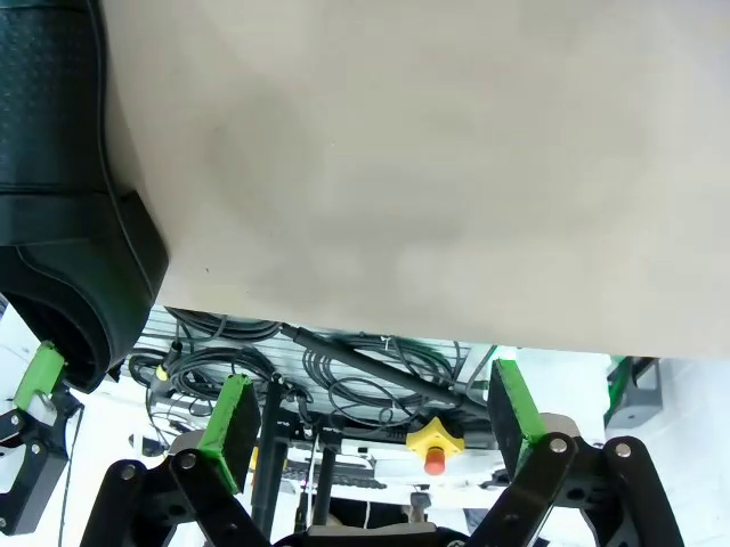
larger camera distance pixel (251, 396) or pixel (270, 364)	pixel (270, 364)
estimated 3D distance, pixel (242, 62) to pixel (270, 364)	58 centimeters
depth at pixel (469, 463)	74 centimeters
